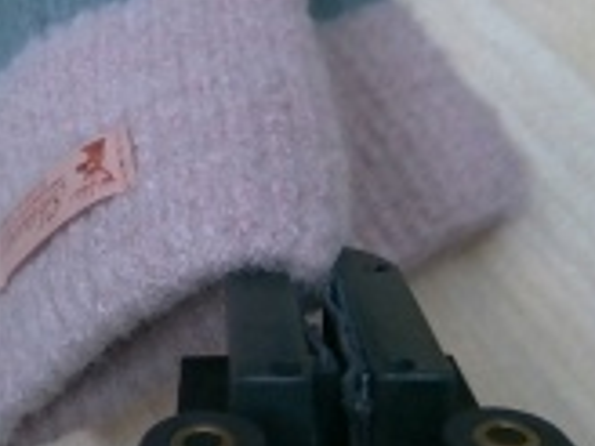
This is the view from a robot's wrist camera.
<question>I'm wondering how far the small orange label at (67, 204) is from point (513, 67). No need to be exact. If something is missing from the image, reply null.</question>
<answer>approximately 4 in</answer>
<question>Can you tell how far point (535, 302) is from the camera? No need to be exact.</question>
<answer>approximately 6 in</answer>
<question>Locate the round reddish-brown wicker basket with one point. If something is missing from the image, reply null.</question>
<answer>null</answer>
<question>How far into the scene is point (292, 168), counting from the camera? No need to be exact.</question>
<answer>approximately 4 in</answer>
